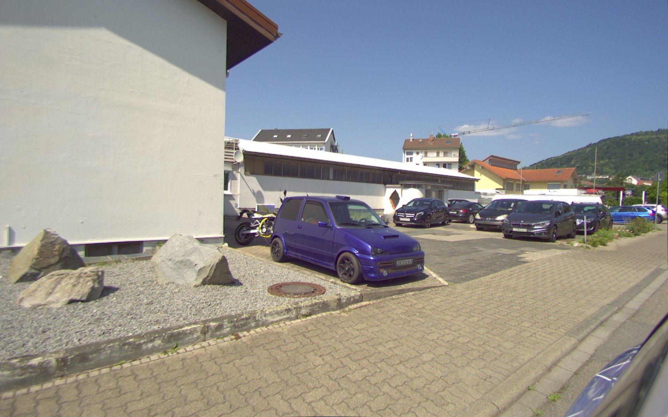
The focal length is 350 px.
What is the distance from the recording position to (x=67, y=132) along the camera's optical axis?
638cm

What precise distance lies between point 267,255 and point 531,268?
5759 millimetres

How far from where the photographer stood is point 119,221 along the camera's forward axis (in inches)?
275

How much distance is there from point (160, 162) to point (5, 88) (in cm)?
264

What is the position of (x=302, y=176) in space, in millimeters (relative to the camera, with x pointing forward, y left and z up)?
(21744, 1716, 1737)

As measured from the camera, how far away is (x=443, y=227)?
18.2m

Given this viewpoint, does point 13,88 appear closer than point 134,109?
Yes

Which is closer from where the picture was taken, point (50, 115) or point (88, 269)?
point (88, 269)

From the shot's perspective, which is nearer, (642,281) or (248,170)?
(642,281)

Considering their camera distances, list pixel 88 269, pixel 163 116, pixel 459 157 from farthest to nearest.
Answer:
pixel 459 157 → pixel 163 116 → pixel 88 269

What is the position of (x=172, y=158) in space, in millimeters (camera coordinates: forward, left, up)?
(7592, 3444, 977)

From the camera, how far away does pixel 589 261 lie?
335 inches

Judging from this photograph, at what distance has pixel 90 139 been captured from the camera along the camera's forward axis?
6.61 metres

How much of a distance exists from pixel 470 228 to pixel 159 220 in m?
15.4

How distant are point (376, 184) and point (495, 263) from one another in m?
18.5

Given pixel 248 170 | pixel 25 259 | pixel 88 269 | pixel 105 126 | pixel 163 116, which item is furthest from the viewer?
pixel 248 170

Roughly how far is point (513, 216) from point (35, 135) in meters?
14.8

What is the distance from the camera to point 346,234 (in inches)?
225

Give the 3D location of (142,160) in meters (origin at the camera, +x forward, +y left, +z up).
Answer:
(7.20, 3.90, 0.90)

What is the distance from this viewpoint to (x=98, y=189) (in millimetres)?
6733

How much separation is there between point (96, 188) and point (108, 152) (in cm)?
73

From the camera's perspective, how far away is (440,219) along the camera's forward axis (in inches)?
748

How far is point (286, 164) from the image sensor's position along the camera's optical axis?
2128 cm
